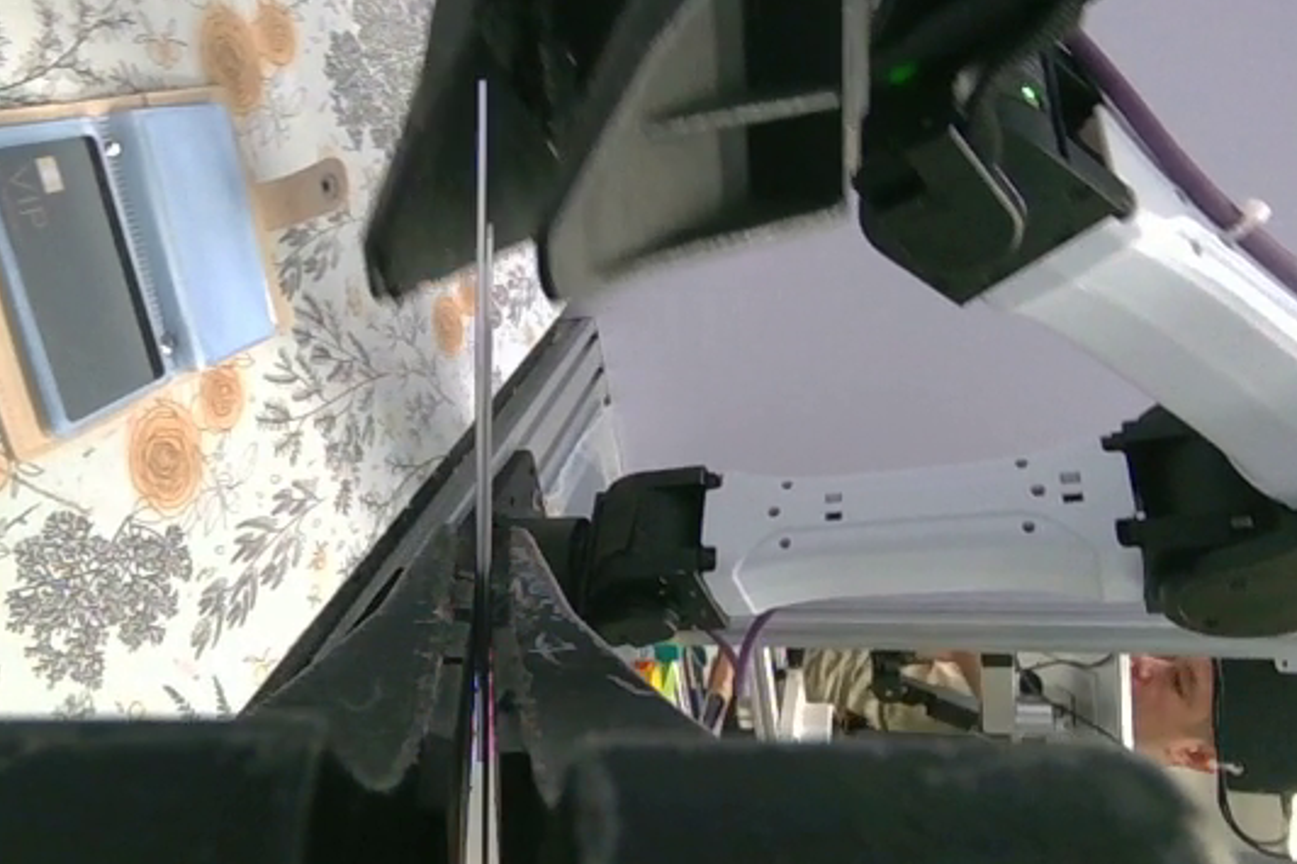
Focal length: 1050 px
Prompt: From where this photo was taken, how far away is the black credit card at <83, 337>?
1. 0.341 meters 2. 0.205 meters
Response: 1

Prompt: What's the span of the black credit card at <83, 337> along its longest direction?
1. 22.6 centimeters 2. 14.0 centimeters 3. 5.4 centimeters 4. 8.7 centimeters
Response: 4

